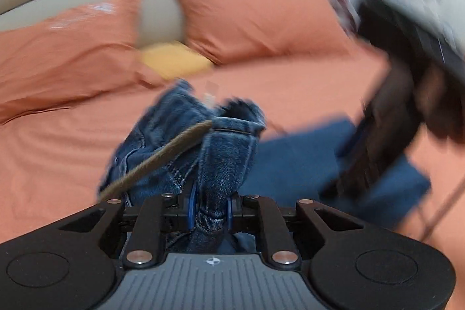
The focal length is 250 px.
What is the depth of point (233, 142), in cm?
12.2
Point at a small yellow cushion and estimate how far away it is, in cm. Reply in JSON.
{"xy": [171, 60], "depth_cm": 72.4}
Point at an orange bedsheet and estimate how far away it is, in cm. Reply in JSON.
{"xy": [33, 170], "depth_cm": 38.8}
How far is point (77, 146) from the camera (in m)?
0.450
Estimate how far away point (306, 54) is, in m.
0.824
